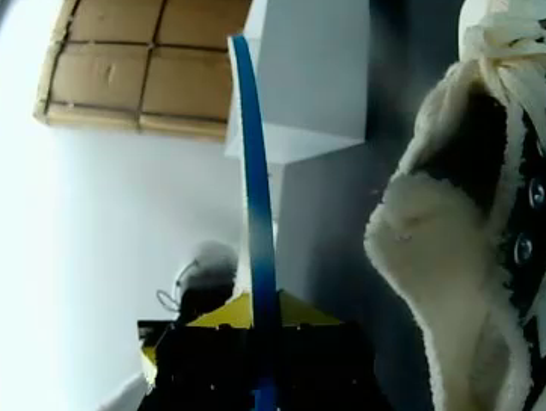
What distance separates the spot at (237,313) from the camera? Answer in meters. 0.099m.
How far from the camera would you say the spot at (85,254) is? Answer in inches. 55.8in.
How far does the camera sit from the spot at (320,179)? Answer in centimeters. 50.3cm.
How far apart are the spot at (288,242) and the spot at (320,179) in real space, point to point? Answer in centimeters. 18.1cm.
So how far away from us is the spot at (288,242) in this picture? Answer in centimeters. 63.5cm.
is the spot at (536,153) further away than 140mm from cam No.
